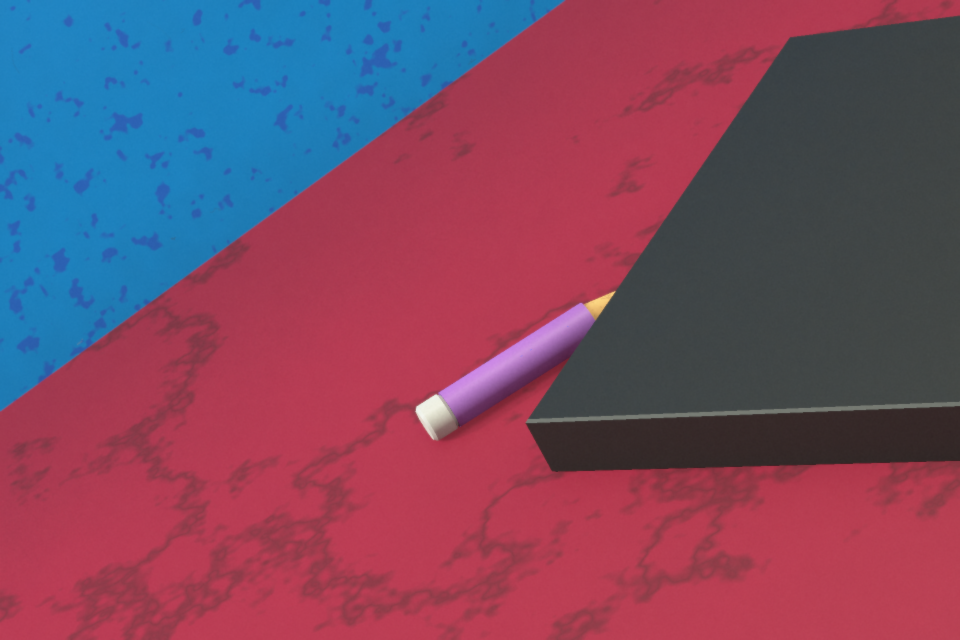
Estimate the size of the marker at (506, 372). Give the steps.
Physical size: about 6.3 cm
Edges: (424, 425), (599, 314)
Apparent size = sqrt((599 - 424)^2 + (425 - 314)^2) = 207 px
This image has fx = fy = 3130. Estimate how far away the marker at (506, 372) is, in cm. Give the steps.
Depth = focal length * physical size / apparent size = 3130 * 6.3 / 207 = 95.3 cm
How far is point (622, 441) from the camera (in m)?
0.89
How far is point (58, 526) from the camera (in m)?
1.02
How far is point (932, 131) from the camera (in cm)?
93.2
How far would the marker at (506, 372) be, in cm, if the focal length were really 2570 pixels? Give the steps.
Depth = focal length * physical size / apparent size = 2570 * 6.3 / 207 = 78.2 cm
